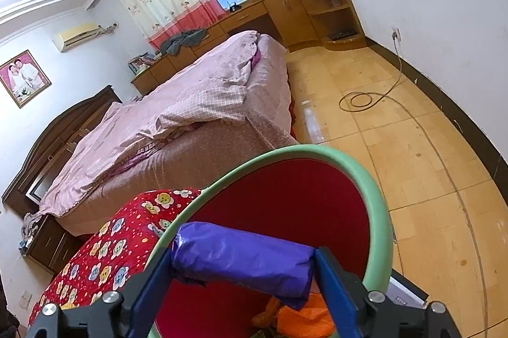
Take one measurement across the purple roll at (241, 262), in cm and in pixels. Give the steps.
Real size ≈ 2.5 cm
Edge pixels: (236, 284), (249, 232)
Apparent size = √((249 - 236)² + (284 - 232)²) = 54 px
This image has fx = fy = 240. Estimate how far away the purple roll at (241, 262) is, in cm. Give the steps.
Distance = focal length × real size / apparent size = 240 × 2.5 / 54 = 11.1 cm
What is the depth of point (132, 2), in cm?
237.7
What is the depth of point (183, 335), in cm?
20.1
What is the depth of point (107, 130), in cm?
208.3
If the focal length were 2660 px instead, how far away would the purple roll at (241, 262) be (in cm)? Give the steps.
Distance = focal length × real size / apparent size = 2660 × 2.5 / 54 = 123.1 cm
